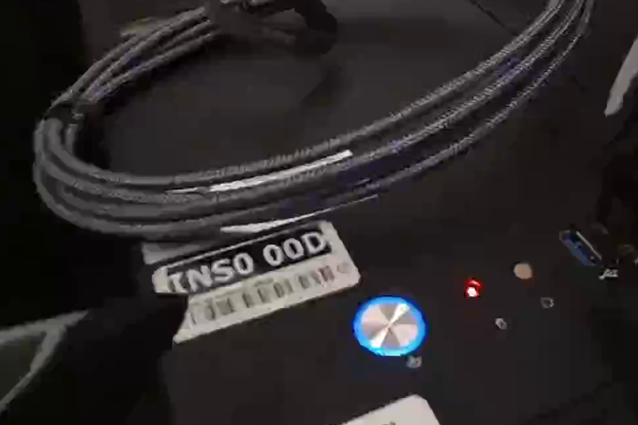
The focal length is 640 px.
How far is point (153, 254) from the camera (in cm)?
17.4
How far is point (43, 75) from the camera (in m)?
0.44
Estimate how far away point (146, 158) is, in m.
0.21
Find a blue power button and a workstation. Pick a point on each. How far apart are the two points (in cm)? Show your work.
Blue power button: at (386, 323), depth ≈ 16.0 cm
Workstation: at (357, 213), depth ≈ 19.1 cm
Difference in the image plane ≈ 2.5 cm
Depth difference = 19.1 - 16.0 = 3.1 cm
Distance = √(difference in the image plane² + depth difference²) = √(2.5² + 3.1²) = 4.0 cm
